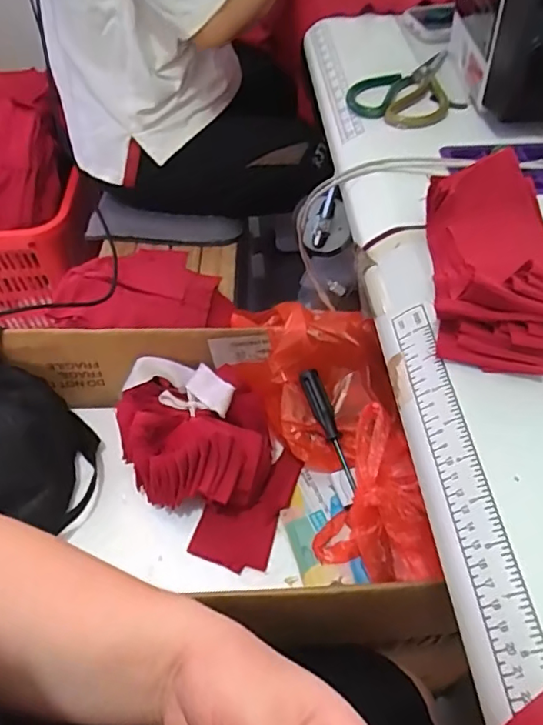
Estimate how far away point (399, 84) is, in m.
0.577
